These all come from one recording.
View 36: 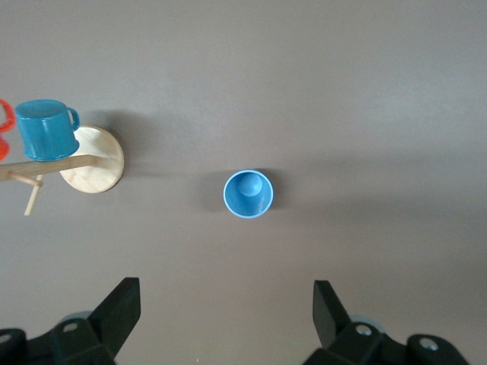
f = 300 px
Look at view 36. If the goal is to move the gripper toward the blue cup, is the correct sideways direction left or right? left
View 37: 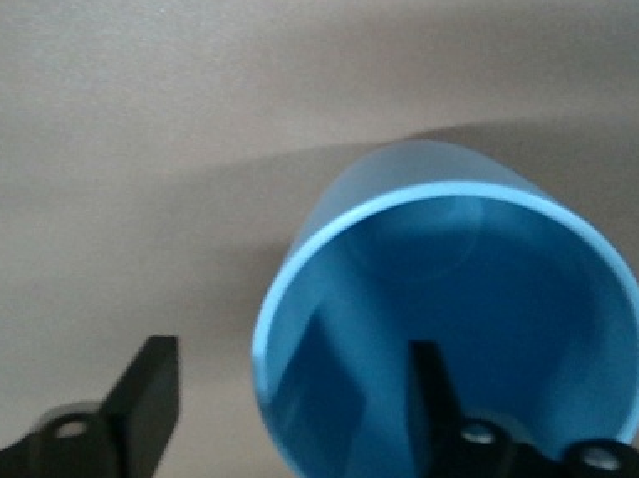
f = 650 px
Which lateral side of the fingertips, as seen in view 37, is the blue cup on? right
